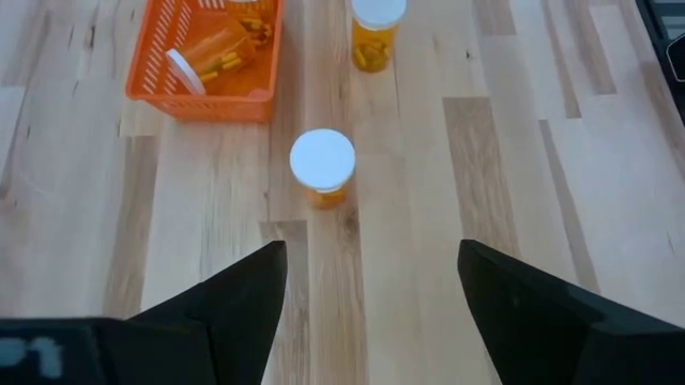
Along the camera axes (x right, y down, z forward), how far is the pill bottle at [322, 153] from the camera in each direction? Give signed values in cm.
[-1.6, -2.9, 24.0]

